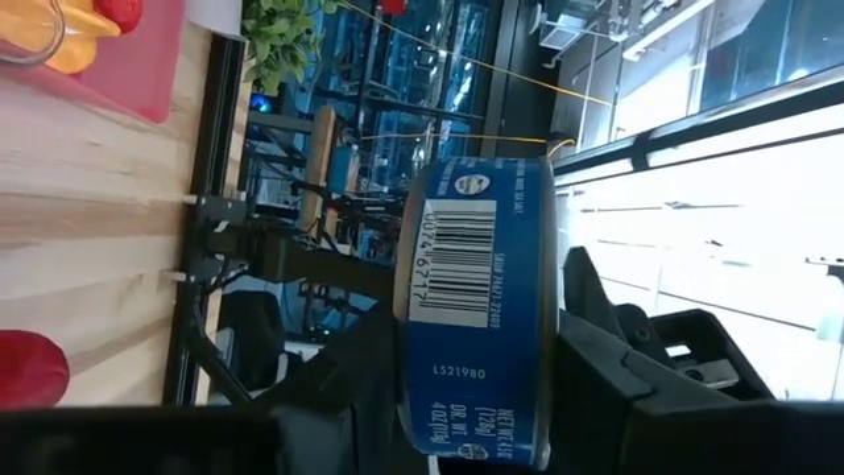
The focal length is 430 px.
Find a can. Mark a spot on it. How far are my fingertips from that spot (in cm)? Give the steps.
Where the fingertips would meet: at (464, 316), depth ≈ 11.0 cm
Can: at (476, 305), depth ≈ 8.6 cm
Ahead = object depth - fingertip depth = 8.6 - 11.0 = -2.4 cm
Right of the fingertips ≈ 0.0 cm
Down from the fingertips ≈ -0.6 cm
Distance = sqrt(ahead^2 + right^2 + down^2) = sqrt((-2.4)^2 + 0.0^2 + (-0.6)^2) = 2.5 cm
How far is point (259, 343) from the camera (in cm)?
220.6
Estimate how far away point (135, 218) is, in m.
0.463
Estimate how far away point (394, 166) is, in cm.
469.9
